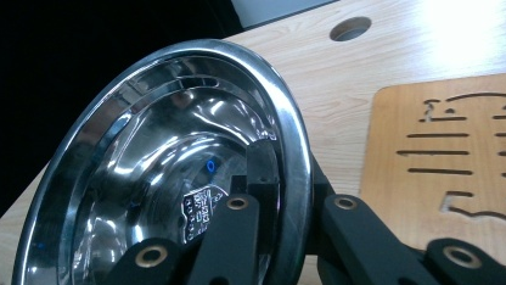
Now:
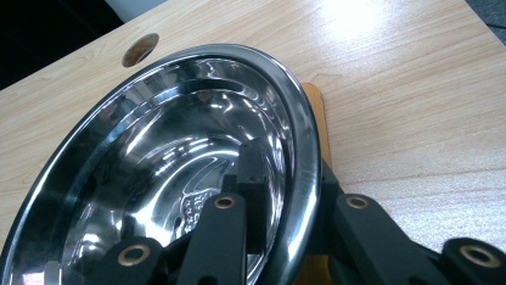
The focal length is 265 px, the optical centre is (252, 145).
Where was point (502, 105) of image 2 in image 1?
out of view
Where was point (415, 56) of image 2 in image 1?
out of view
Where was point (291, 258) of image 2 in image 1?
moved
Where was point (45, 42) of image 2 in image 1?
[178, 22]
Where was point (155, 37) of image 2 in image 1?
[365, 19]
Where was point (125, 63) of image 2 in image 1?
[334, 38]
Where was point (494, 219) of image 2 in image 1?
out of view
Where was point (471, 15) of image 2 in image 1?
out of view
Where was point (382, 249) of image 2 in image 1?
on the gripper
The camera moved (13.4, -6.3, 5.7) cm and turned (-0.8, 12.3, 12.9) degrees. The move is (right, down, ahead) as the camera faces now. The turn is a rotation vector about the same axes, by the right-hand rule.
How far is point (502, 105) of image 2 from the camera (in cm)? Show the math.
In image 1: out of view, so can't triangulate
Depth by eye ≈ 10.4 cm
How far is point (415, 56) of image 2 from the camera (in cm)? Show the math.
In image 1: out of view, so can't triangulate
Depth by eye ≈ 13.2 cm
